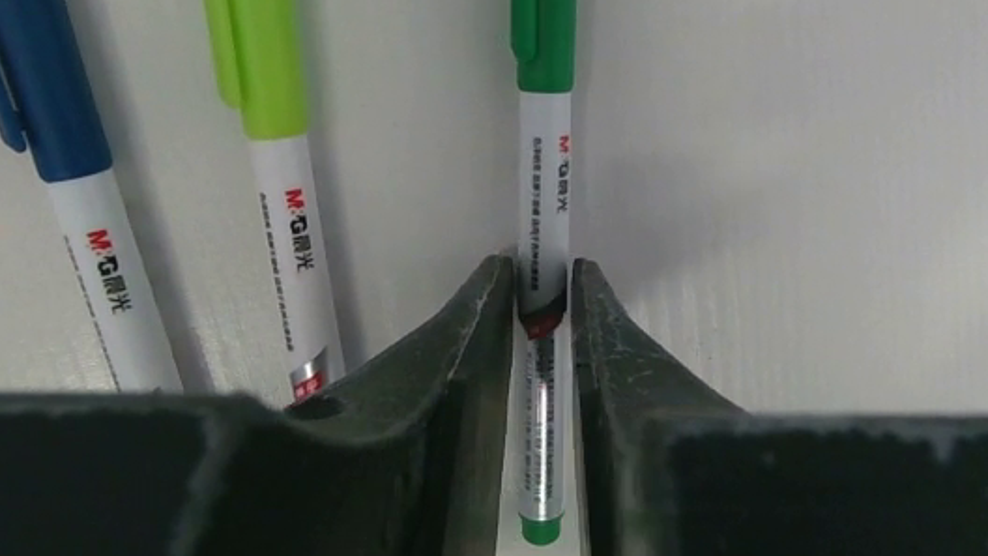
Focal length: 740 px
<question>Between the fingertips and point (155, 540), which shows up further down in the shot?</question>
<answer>Point (155, 540) is further down in the shot.</answer>
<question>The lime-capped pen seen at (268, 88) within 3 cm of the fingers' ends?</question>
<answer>nope</answer>
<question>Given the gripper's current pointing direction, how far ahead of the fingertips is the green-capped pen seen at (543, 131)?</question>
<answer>Along the gripper's pointing direction, the green-capped pen seen at (543, 131) lies ahead of the fingertips by 0.017 m.</answer>
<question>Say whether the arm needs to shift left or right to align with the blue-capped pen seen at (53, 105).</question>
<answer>From the hand's current position, the blue-capped pen seen at (53, 105) is to the left.</answer>
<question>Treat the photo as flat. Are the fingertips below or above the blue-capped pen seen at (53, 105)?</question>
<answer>The fingertips appear below the blue-capped pen seen at (53, 105) in the photo.</answer>
